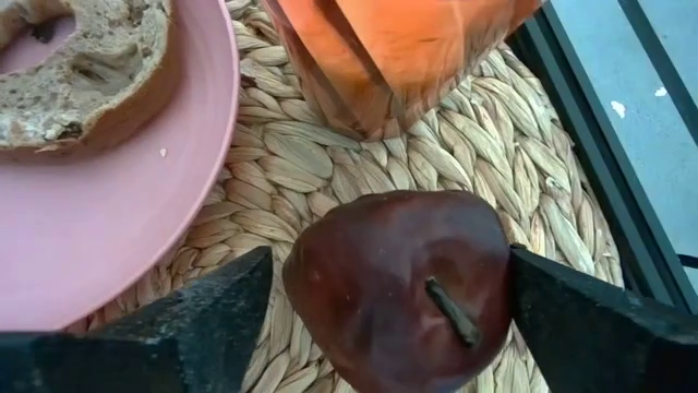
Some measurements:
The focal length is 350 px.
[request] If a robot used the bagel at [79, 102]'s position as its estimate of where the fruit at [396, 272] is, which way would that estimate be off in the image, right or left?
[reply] Left.
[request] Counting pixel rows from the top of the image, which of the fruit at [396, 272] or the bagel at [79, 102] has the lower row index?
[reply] The bagel.
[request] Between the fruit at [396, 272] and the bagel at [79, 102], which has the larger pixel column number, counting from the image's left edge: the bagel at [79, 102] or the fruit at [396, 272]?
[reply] The fruit.
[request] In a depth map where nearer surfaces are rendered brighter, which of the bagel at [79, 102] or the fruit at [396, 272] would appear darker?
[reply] The bagel.
